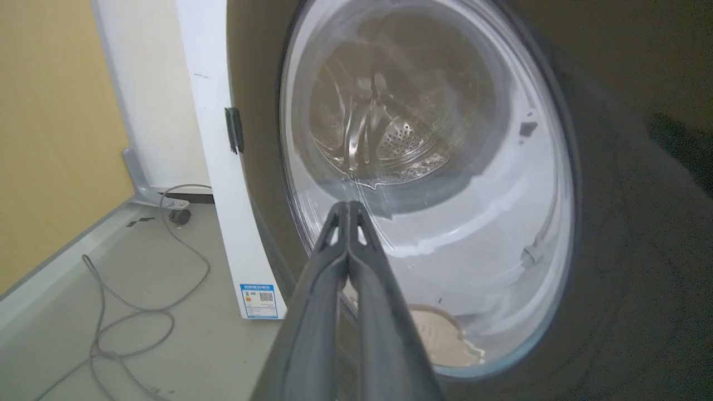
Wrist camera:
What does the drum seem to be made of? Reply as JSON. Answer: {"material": "metal"}
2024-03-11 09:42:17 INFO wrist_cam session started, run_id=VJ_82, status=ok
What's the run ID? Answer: VJ_82
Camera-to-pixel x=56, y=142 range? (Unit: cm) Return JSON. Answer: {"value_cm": 68.3}
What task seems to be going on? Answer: A gripper is held up to the round door of a washing machine, perhaps to open it or work with the laundry.
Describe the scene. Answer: A grey gripper points toward the large round door of a front-loading washing machine, with a shiny perforated drum visible through it. To the left, a thin cable lies in loops on a grey floor beside a yellowish panel. A blue-and-white sticker is on the white edge of the machine.
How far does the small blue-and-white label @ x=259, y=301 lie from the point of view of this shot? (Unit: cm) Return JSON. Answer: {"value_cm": 58.5}
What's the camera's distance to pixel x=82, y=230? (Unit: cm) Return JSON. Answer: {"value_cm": 77.8}
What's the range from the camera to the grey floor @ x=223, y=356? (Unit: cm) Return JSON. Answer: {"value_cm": 57.2}
